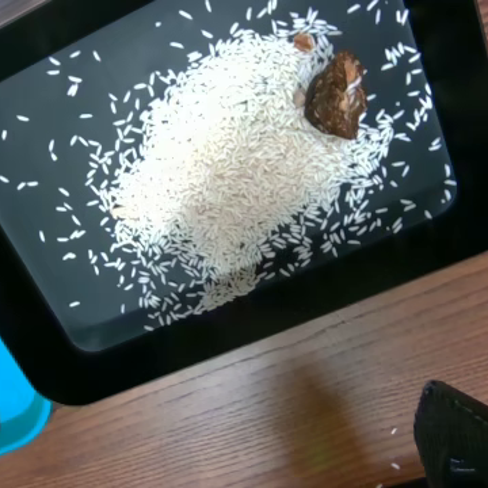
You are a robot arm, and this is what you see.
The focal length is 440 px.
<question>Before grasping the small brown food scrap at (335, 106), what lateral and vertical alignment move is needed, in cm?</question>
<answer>5.9 cm right, 4.4 cm up</answer>
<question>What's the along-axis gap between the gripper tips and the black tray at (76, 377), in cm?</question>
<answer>13.4 cm</answer>
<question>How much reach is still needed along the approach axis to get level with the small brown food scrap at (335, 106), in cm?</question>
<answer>13.7 cm</answer>
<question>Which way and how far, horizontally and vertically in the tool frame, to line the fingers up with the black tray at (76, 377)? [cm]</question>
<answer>7.7 cm left, 11.2 cm down</answer>
